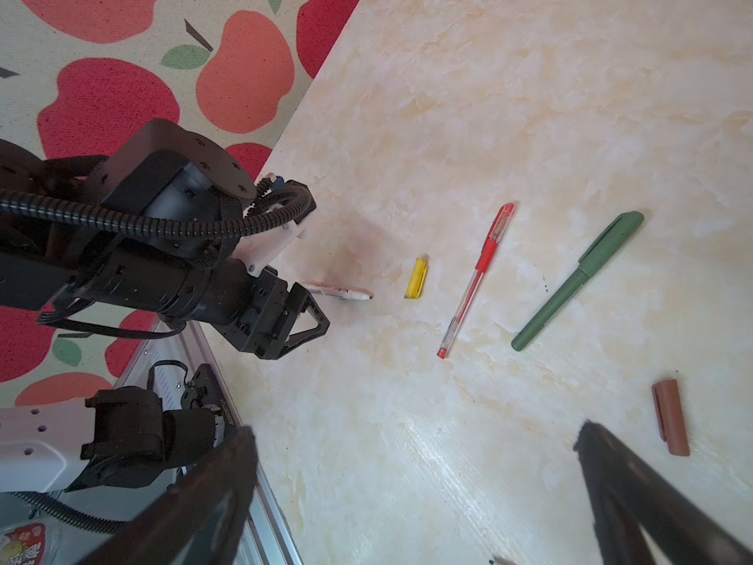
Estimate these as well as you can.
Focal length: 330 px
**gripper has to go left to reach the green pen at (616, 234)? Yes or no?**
no

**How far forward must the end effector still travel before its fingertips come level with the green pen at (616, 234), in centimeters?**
about 17.9 cm

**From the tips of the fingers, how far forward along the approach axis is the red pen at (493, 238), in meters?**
about 0.228 m

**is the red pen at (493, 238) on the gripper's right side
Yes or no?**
yes

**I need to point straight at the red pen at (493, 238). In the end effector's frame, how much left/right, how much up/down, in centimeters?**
right by 7.3 cm and down by 3.9 cm

